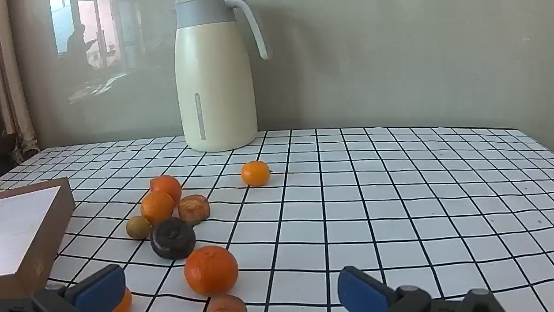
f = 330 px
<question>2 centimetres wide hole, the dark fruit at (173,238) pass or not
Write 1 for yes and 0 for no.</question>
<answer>0</answer>
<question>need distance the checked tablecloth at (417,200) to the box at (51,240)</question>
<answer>41.7 centimetres</answer>
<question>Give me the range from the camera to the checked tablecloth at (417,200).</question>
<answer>33.9 centimetres</answer>
